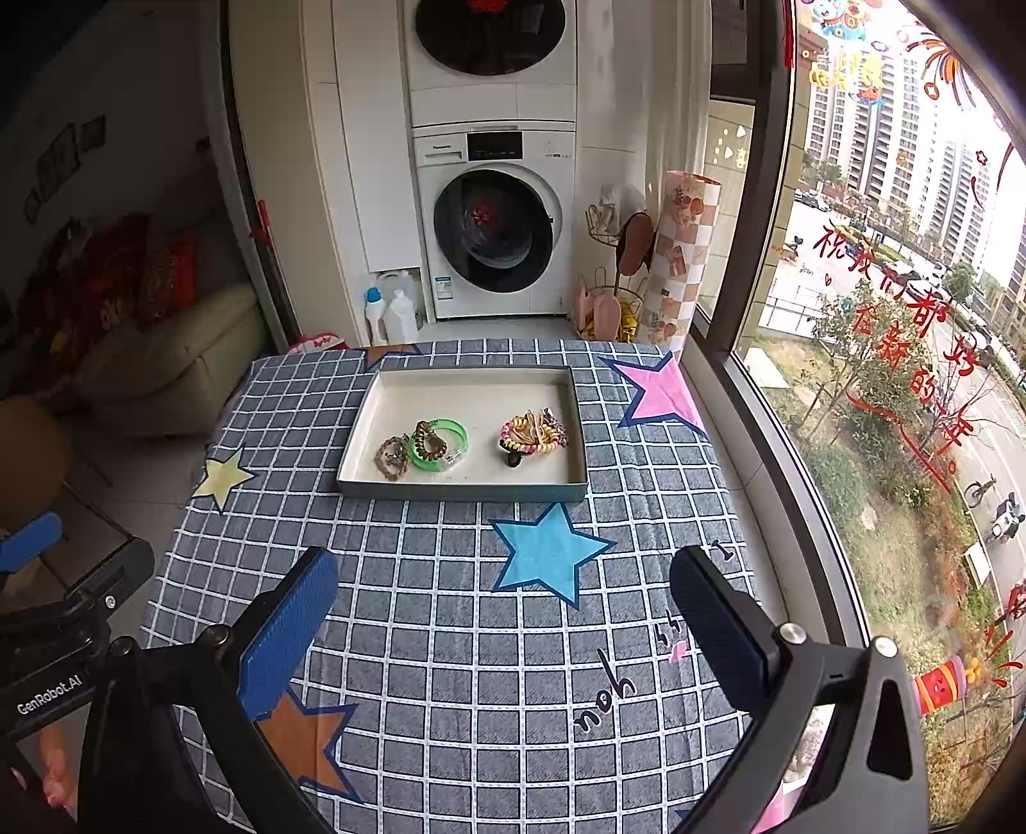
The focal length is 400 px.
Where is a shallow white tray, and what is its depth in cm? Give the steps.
Pixel: (479, 398)
Endpoints: (350, 432), (581, 434)
Span in the image = sqrt((581 - 350)^2 + (434 - 432)^2) = 231 px
Actual span: about 30.4 cm
Distance from the camera = focal length * actual span / span in the image = 400 * 30.4 / 231 = 52.6 cm
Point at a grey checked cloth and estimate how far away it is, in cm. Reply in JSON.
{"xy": [472, 684], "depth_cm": 31.2}
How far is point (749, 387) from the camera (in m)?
1.124
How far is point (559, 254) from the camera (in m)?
1.461
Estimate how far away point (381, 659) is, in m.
0.326
